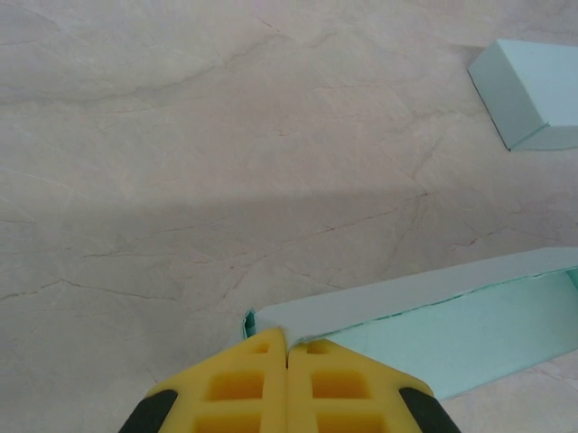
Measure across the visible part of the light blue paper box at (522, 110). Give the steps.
Real span ≈ 10.9 cm
Endpoints: (522, 41), (522, 149)
Apparent span = 149 − 41 = 108 px
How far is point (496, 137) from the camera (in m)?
0.349
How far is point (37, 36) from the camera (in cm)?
23.6
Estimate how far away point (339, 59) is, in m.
0.321
